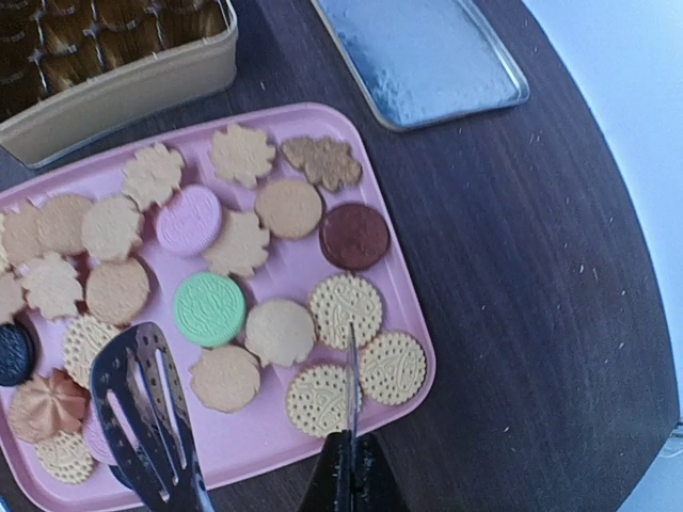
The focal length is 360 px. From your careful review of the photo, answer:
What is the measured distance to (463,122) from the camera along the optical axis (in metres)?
0.291

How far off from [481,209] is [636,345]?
0.276 m

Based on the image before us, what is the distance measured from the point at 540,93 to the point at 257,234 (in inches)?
13.29

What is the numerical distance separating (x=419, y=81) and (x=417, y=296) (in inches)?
7.10

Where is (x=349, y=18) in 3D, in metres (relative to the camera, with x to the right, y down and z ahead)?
(0.002, -0.209, 0.276)

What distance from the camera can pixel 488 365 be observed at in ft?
0.845

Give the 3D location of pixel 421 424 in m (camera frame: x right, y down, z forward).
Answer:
(0.053, 0.121, 0.234)

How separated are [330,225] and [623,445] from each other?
42.2 centimetres

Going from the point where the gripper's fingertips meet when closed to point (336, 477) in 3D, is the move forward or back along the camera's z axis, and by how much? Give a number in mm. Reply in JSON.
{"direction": "back", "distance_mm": 24}

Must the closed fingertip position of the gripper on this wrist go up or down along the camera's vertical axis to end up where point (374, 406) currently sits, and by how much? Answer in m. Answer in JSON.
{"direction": "down", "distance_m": 0.044}

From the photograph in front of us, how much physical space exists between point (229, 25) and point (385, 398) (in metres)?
0.256

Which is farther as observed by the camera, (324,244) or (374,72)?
(374,72)

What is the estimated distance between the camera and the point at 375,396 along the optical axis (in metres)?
0.215

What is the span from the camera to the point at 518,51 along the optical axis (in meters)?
0.339

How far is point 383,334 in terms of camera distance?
0.739 feet

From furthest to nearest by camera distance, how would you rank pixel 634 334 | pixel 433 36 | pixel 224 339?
1. pixel 634 334
2. pixel 433 36
3. pixel 224 339

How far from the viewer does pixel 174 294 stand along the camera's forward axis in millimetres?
193

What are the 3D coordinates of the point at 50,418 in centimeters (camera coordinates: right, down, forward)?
(-17.1, 9.5, 14.5)

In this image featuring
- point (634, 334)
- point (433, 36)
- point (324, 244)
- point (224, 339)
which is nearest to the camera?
point (224, 339)

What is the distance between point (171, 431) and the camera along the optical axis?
0.090 m

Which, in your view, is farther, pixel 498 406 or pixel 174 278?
pixel 498 406

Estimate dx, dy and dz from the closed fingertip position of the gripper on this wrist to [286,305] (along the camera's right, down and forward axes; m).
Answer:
(-0.037, -0.024, 0.117)

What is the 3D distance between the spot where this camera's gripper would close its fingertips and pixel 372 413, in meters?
0.136

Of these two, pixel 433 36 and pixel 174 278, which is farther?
pixel 433 36

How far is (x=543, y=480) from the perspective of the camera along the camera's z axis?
257 mm

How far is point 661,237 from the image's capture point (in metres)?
0.357

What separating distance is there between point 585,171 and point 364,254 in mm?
291
